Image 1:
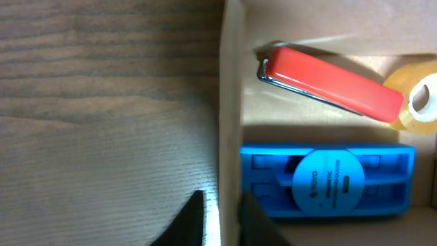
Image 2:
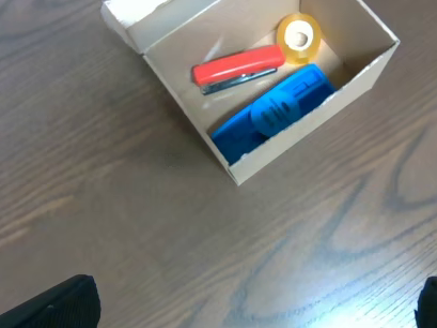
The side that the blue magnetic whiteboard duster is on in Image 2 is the right.
